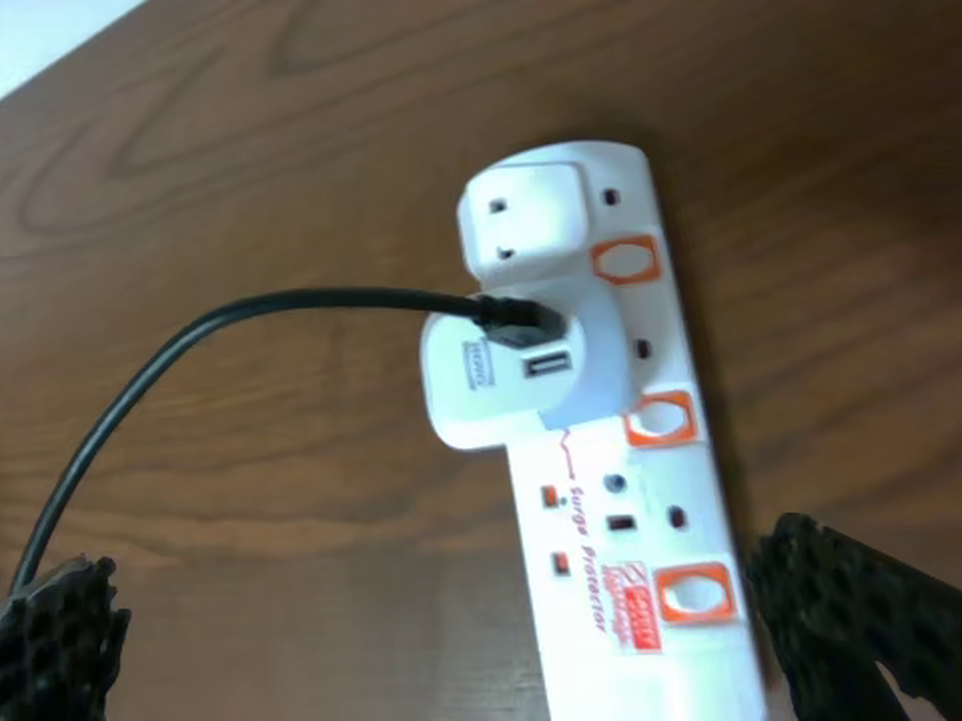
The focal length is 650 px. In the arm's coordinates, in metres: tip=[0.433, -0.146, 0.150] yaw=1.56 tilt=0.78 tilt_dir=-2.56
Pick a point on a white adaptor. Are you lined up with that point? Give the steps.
White adaptor: at (588, 399)
Going straight down, the gripper lands at: (611, 538)
Gap right in the picture ~ 0.003 m
Gap up in the picture ~ 0.041 m
Picture right, in the arm's axes = (cos(yaw), sin(yaw)) = (cos(1.56), sin(1.56)) = (0.011, 1.000)
Picture up, in the arm's axes = (-sin(yaw), cos(yaw)) = (-1.000, 0.011)
Move = gap right * picture right + gap up * picture up = 0.003 * (0.011, 1.000) + 0.041 * (-1.000, 0.011) = (-0.041, 0.003) m
Goal = tip + move = (0.433, -0.146) + (-0.041, 0.003) = (0.392, -0.143) m
Distance to move = sqrt((-0.041)**2 + 0.003**2) = 0.041 m
Lined up (within 0.02 m)? 0.041 >= 0.02, so no
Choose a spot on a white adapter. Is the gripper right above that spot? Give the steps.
White adapter: at (508, 393)
Going straight down, the gripper lands at: (611, 538)
Gap right in the picture ~ -0.020 m
Gap up in the picture ~ 0.044 m
Picture right, in the arm's axes = (cos(yaw), sin(yaw)) = (cos(1.56), sin(1.56)) = (0.011, 1.000)
Picture up, in the arm's axes = (-sin(yaw), cos(yaw)) = (-1.000, 0.011)
Move = gap right * picture right + gap up * picture up = -0.020 * (0.011, 1.000) + 0.044 * (-1.000, 0.011) = (-0.044, -0.020) m
Goal = tip + move = (0.433, -0.146) + (-0.044, -0.020) = (0.389, -0.166) m
Distance to move = sqrt((-0.044)**2 + (-0.020)**2) = 0.048 m
Lined up (within 0.02 m)? 0.048 >= 0.02, so no
